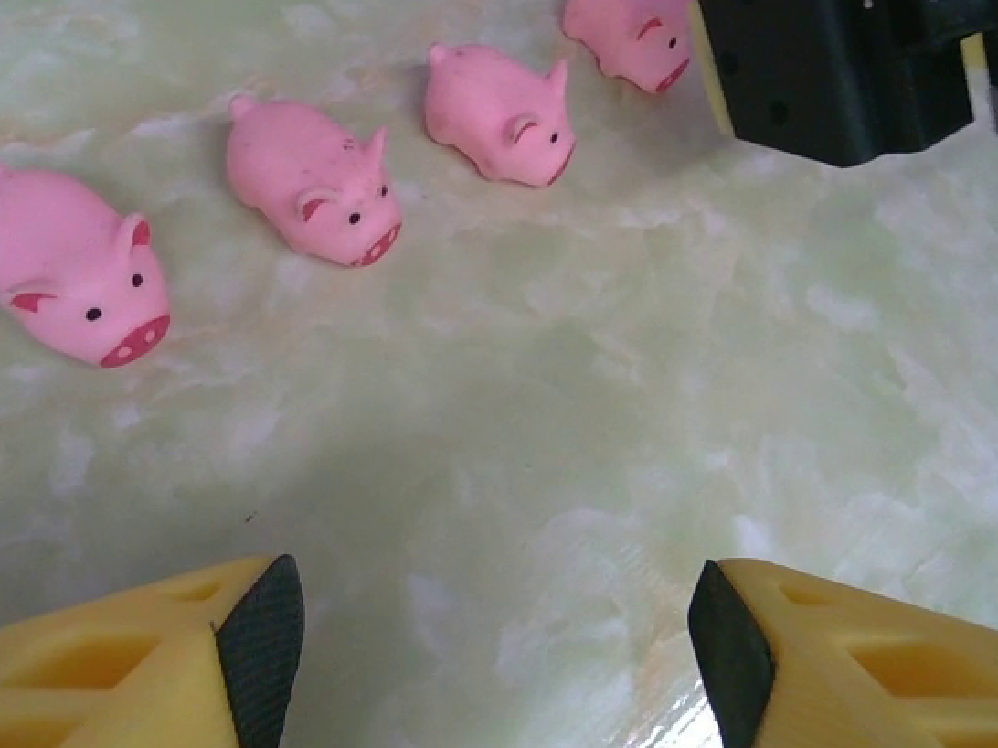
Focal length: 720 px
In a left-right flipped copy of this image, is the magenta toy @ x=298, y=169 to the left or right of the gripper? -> Right.
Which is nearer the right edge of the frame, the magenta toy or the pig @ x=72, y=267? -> The magenta toy.
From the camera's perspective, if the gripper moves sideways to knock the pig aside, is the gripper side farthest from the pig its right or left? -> Right.
